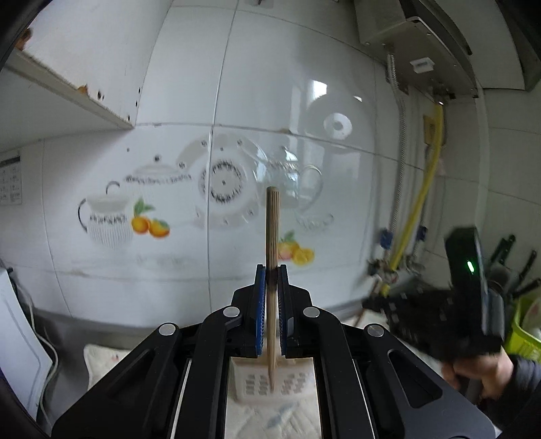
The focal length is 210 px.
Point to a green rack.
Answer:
(525, 331)

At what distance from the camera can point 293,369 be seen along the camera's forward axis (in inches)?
9.80

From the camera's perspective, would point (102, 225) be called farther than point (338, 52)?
No

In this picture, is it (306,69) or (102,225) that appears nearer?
(102,225)

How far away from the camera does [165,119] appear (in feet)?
0.826

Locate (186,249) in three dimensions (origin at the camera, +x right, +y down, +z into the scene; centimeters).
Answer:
(-13.6, 4.8, 30.8)

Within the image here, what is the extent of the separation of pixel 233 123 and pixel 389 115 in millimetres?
360

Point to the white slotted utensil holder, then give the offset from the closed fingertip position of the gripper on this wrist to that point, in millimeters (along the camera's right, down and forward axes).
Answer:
(250, 384), offset (-36, 231, 123)

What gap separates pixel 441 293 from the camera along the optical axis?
17.2 centimetres

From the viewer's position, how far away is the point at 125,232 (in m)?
0.266

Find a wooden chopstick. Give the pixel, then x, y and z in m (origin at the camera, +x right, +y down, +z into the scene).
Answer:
(272, 229), at (0.000, 0.006, 0.120)

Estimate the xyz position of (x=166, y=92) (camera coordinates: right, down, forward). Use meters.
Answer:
(-0.160, -0.190, 0.240)

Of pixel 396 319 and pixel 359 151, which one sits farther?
pixel 359 151

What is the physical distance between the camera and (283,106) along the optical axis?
1.013ft

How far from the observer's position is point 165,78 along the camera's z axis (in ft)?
0.764

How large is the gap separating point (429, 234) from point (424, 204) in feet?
0.575

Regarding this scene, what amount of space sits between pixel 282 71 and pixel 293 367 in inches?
18.54

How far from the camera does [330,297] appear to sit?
441 mm

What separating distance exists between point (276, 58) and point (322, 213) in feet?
0.969

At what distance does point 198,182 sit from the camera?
29.3 centimetres
